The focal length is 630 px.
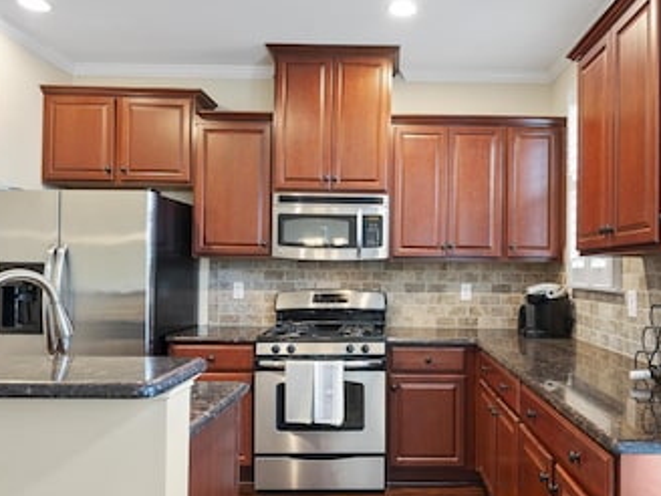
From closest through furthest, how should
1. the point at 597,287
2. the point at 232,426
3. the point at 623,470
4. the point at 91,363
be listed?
1. the point at 623,470
2. the point at 91,363
3. the point at 232,426
4. the point at 597,287

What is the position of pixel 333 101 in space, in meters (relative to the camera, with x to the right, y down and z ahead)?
(0.03, -0.90, 3.94)

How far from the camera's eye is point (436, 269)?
4.33m

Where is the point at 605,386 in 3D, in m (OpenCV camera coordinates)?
(0.97, 0.49, 2.12)

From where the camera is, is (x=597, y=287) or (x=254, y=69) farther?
(x=254, y=69)

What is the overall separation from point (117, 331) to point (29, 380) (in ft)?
7.43

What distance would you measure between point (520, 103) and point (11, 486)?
3813 millimetres

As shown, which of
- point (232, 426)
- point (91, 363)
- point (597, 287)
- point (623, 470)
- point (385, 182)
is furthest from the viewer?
point (385, 182)

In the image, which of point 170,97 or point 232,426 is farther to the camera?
point 170,97

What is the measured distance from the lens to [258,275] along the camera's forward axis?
4.43m

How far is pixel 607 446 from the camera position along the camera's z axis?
4.79 ft

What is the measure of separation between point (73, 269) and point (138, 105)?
1165mm

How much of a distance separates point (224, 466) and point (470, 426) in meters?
2.10

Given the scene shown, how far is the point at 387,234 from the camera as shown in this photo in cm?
398

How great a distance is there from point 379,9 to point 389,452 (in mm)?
2508

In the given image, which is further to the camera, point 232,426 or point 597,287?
point 597,287

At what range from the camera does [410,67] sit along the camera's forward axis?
4.25 metres

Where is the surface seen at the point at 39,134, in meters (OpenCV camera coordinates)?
(-1.80, -0.71, 4.19)

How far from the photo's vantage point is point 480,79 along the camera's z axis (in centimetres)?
431

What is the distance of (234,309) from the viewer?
443 cm

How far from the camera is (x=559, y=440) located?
76.0 inches

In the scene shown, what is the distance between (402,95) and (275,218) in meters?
1.27

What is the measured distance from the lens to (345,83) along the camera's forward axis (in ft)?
12.9
